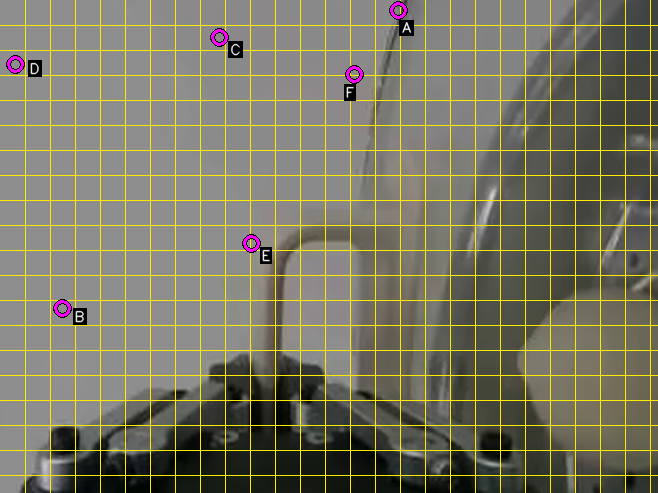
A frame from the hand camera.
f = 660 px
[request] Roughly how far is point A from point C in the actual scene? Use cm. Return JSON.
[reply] {"result_cm": 12.6}
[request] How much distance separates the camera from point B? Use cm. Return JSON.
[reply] {"result_cm": 47.7}
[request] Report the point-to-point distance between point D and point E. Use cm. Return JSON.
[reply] {"result_cm": 21.4}
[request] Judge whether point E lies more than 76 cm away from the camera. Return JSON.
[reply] {"result": false}
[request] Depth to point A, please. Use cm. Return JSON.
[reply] {"result_cm": 46.0}
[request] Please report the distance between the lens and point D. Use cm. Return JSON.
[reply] {"result_cm": 43.2}
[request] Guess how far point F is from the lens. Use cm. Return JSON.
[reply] {"result_cm": 46.7}
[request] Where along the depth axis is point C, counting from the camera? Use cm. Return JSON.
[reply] {"result_cm": 44.6}
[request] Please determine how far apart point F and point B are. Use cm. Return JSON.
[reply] {"result_cm": 27.8}
